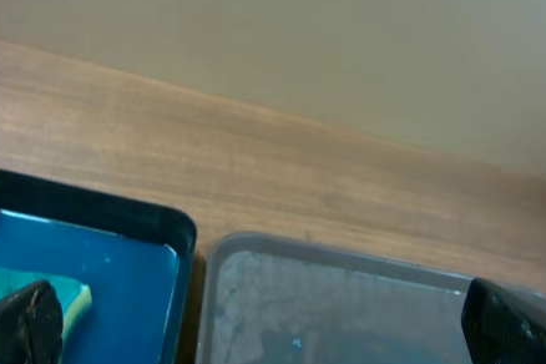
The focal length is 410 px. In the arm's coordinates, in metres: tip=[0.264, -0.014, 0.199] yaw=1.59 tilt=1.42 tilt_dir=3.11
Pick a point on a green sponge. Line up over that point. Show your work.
Green sponge: pixel (0, 281)
Where the gripper would land: below the picture
Gap right in the picture: about -0.121 m
Gap up in the picture: about 0.106 m
Picture right, in the arm's axes = (cos(yaw), sin(yaw)) = (cos(1.59), sin(1.59)) = (-0.019, 1.000)
Picture up, in the arm's axes = (-sin(yaw), cos(yaw)) = (-1.000, -0.019)
Move = gap right * picture right + gap up * picture up = -0.121 * (-0.019, 1.000) + 0.106 * (-1.000, -0.019) = (-0.104, -0.123) m
Goal = tip + move = (0.264, -0.014) + (-0.104, -0.123) = (0.160, -0.137) m
Length of the move = sqrt((-0.104)^2 + (-0.123)^2) = 0.161 m
Lined up before the move (within 0.02 m)? 0.161 >= 0.02, so no
